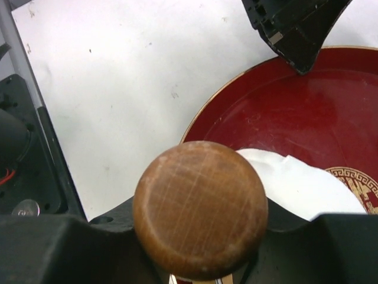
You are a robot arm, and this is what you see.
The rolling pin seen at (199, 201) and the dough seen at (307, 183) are 18 cm apart.
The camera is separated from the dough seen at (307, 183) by 22 cm.
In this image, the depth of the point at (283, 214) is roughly 8 cm.
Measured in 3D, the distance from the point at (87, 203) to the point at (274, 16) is 24 cm.
